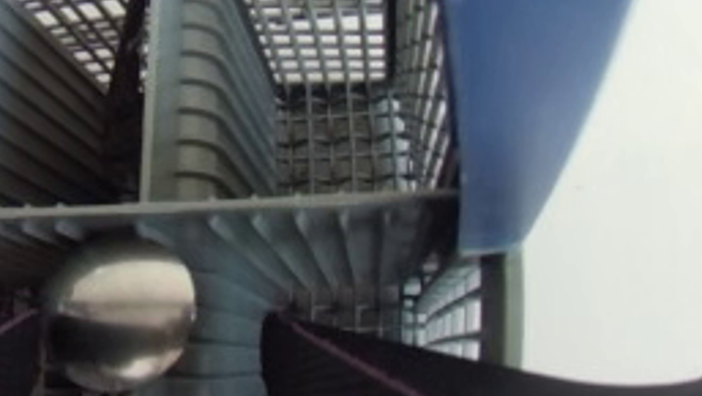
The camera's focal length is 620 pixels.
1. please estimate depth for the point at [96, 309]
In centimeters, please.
The depth of the point at [96, 309] is 9.8 cm.
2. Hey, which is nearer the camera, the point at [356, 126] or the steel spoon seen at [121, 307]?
In this photo, of the point at [356, 126] and the steel spoon seen at [121, 307], the one closer to the camera is the steel spoon seen at [121, 307].
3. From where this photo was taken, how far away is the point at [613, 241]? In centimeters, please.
From the viewpoint of this photo, the point at [613, 241] is 21.0 cm away.
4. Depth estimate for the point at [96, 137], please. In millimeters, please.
The point at [96, 137] has a depth from the camera of 177 mm.
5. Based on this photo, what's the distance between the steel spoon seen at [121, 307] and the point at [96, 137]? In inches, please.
Between the steel spoon seen at [121, 307] and the point at [96, 137], the distance is 3.7 in.
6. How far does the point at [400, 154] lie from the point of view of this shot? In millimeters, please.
Relative to the camera, the point at [400, 154] sits at a depth of 202 mm.
